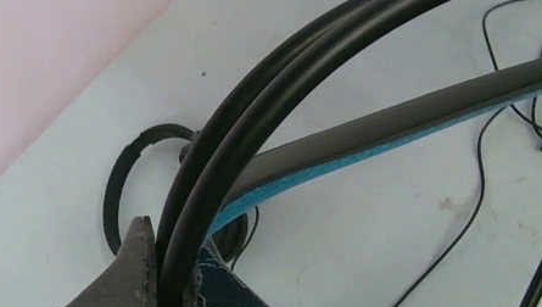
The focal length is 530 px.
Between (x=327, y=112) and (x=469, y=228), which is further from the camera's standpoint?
(x=327, y=112)

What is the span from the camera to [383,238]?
1.503 feet

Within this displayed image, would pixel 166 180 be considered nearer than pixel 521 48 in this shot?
No

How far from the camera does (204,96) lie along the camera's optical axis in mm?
597

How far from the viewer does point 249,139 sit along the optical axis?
0.098 m

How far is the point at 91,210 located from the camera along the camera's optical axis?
0.581 meters

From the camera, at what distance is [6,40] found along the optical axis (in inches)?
22.69

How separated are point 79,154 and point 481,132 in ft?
1.447

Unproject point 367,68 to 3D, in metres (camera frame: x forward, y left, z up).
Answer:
(0.537, -0.091, 0.083)

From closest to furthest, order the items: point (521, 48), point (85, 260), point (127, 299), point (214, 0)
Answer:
point (127, 299), point (521, 48), point (85, 260), point (214, 0)

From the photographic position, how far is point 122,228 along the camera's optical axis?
1.824ft

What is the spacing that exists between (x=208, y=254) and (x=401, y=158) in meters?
0.393

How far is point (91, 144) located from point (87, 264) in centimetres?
15.7

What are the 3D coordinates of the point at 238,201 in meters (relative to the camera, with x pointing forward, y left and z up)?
(0.114, 0.007, -0.010)

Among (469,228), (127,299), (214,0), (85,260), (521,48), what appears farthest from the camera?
(214,0)

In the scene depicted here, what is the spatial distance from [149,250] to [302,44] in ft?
0.177

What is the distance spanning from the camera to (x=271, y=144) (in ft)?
1.764

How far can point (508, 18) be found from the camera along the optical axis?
50.8 centimetres

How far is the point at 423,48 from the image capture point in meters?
0.526

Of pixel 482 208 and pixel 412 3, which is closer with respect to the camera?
pixel 412 3

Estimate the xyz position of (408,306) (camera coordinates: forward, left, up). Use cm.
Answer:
(42.8, -10.5, -12.0)

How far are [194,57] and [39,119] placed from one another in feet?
0.757
